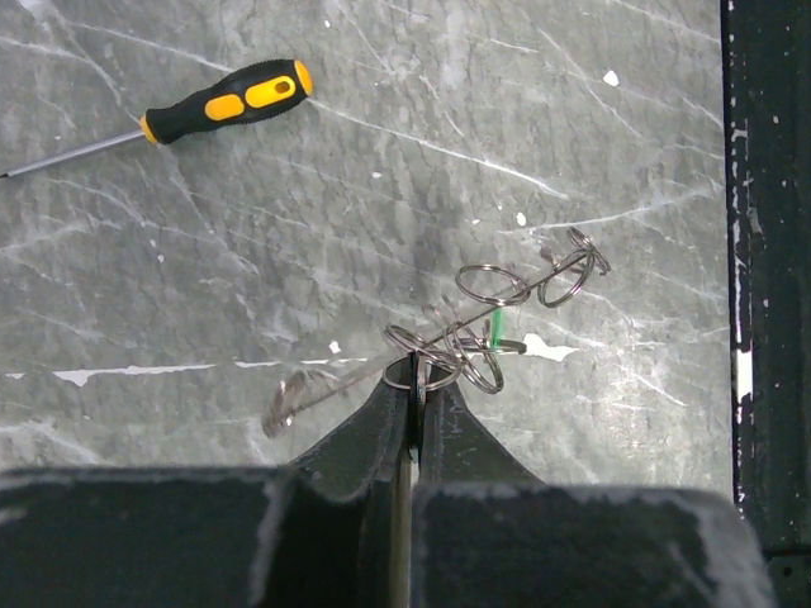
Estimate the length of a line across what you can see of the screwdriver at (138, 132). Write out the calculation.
Physical span ~ 20.1 cm
Edges: (1, 178), (309, 75)
Apparent span = sqrt((309 - 1)**2 + (178 - 75)**2) = 325 px
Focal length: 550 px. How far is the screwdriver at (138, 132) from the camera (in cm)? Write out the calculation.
Distance = focal length * physical span / apparent span = 550 * 20.1 / 325 = 34.0 cm
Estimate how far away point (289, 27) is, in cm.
34.0
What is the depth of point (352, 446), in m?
0.087
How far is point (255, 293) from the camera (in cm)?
34.4
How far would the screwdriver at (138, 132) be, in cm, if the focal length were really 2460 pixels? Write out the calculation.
Distance = focal length * physical span / apparent span = 2460 * 20.1 / 325 = 152.1 cm
